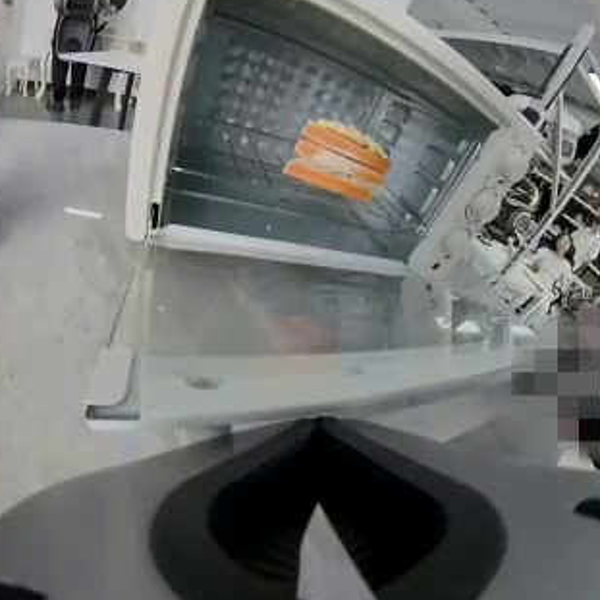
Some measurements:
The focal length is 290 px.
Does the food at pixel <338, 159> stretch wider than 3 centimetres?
Yes
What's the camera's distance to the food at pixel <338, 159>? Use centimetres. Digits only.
30.1
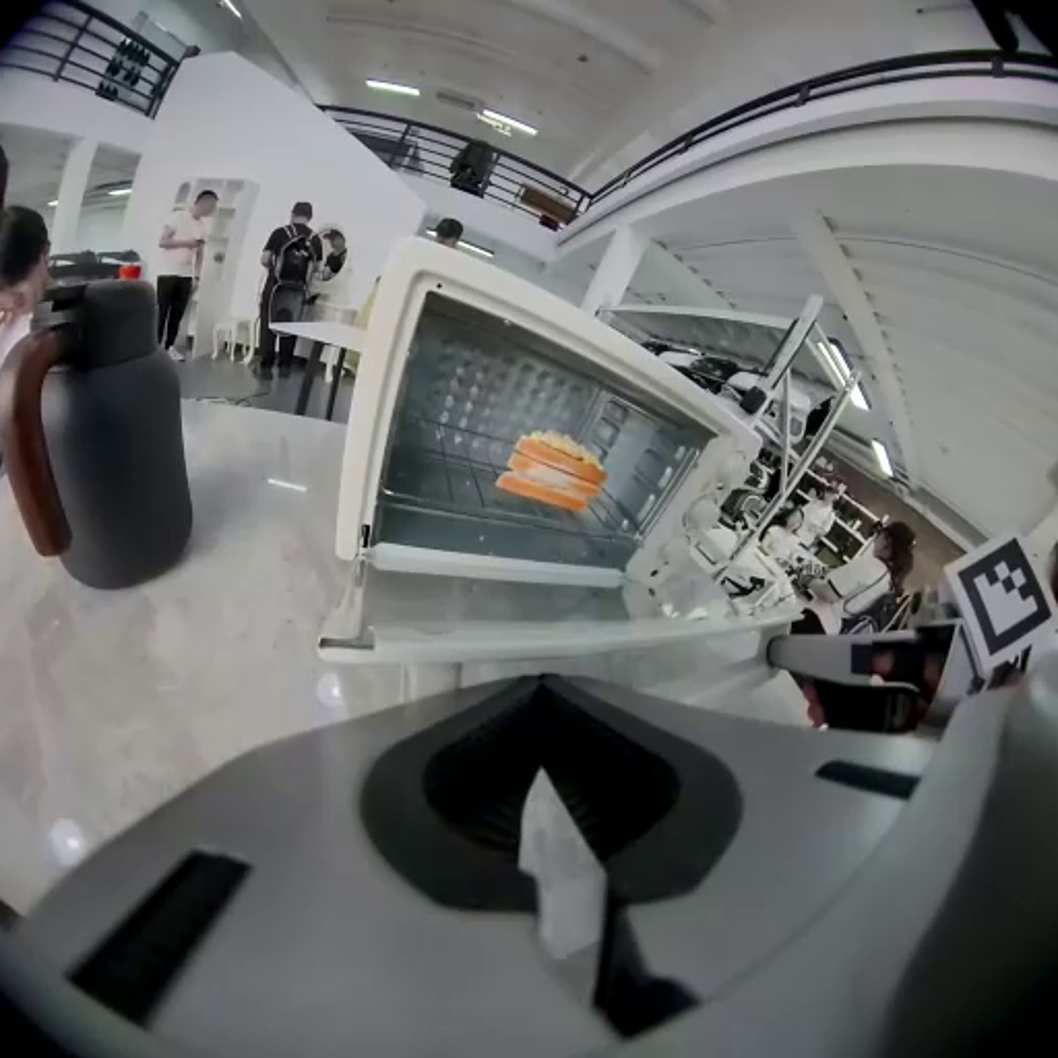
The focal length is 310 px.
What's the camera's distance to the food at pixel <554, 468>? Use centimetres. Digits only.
32.6
